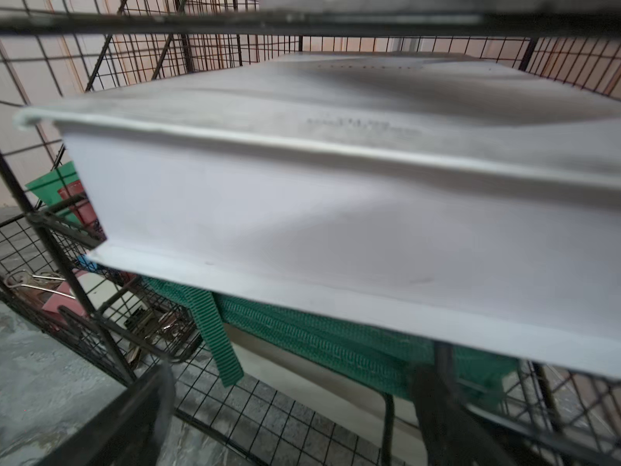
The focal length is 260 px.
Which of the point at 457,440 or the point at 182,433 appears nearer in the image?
the point at 457,440

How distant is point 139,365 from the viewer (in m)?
0.202

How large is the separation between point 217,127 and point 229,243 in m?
0.033

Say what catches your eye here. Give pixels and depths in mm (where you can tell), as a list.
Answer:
- thick white book (340, 222): 69 mm
- wire basket (50, 251)

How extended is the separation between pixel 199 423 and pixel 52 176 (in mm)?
257

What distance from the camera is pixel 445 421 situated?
82mm

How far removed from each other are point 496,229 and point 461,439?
55 millimetres

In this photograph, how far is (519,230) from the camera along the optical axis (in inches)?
2.50

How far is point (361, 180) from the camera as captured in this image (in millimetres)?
62

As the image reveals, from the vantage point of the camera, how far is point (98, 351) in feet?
0.691

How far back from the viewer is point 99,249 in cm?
8.8

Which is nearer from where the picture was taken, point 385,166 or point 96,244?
point 385,166

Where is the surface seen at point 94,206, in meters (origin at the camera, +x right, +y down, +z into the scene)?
(-0.070, -0.008, 0.080)

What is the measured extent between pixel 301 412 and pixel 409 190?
18.2cm

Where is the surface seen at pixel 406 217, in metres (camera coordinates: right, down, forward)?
(0.023, -0.004, 0.066)

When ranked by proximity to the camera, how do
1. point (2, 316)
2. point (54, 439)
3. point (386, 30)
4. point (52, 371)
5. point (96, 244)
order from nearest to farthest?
point (386, 30) < point (96, 244) < point (54, 439) < point (52, 371) < point (2, 316)

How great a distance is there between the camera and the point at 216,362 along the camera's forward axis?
0.124m

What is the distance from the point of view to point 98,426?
0.207 feet
